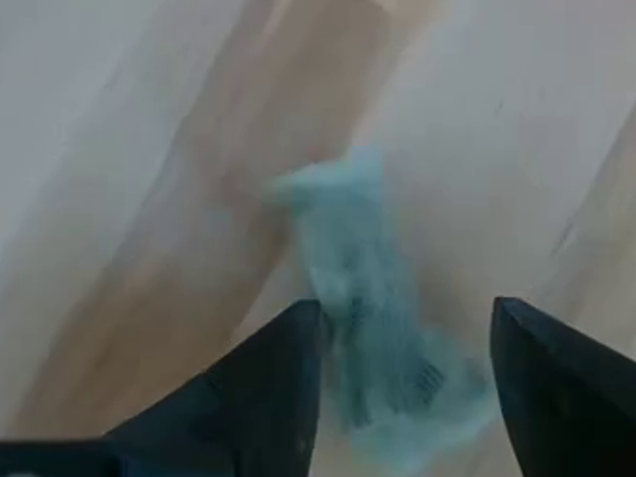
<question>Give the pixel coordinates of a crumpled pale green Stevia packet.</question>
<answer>(371,337)</answer>
